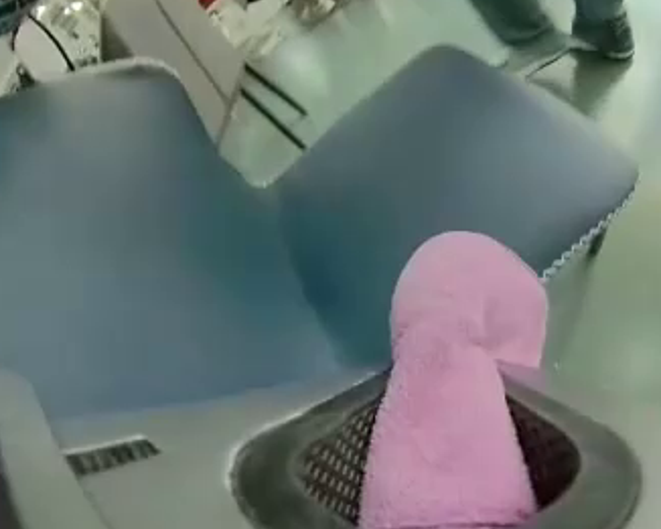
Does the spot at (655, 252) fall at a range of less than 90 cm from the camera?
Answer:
Yes.
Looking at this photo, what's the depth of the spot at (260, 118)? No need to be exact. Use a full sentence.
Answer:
The spot at (260, 118) appears at a camera distance of 159 cm.
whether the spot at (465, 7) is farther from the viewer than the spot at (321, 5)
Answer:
No.
